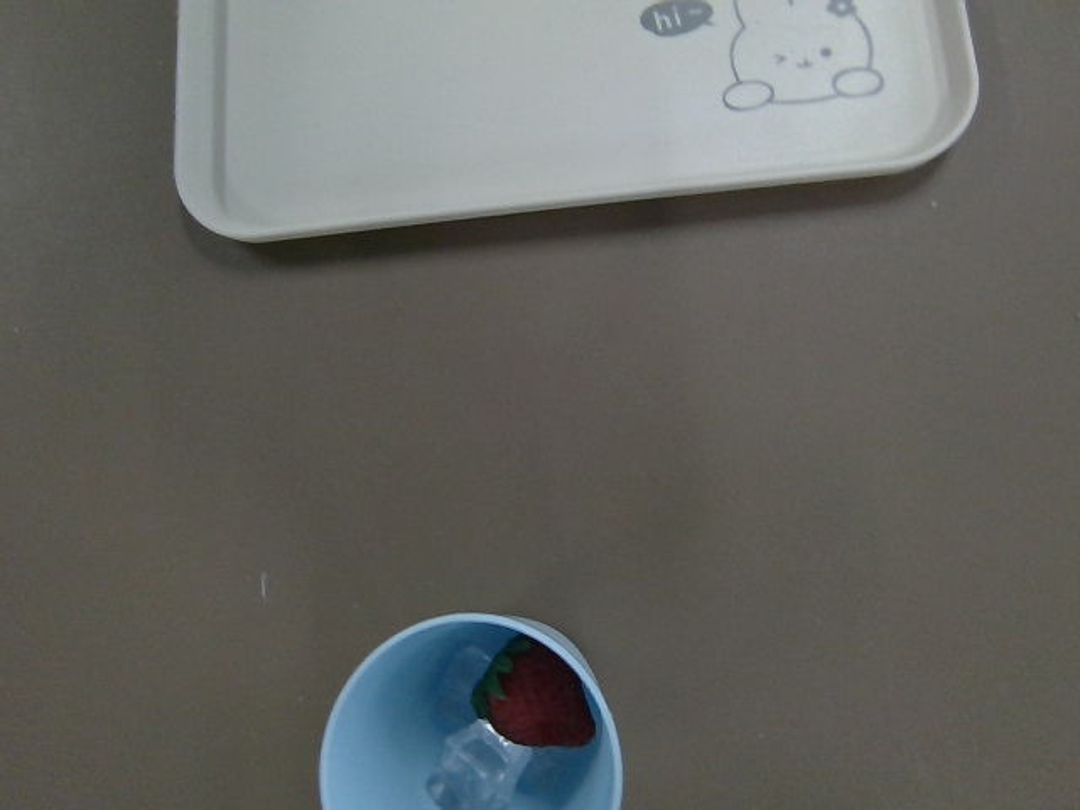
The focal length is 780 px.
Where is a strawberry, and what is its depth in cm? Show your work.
Location: (530, 696)
Edges: (491, 664), (588, 742)
Apparent size = √((588 - 491)² + (742 - 664)²) = 124 px
Physical size ≈ 3.8 cm
Depth = focal length × physical size / apparent size = 780 × 3.8 / 124 = 23.9 cm
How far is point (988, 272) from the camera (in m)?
0.28
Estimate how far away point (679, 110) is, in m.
0.30
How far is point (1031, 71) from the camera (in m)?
0.29
